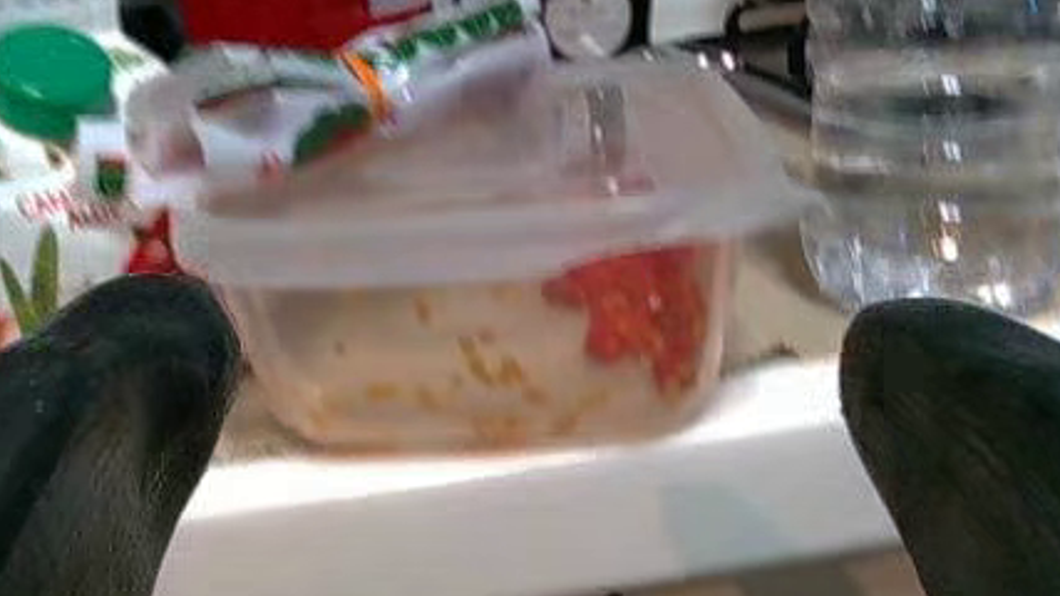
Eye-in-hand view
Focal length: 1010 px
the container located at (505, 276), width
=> In reality, the container located at (505, 276) is 0.117 m wide.
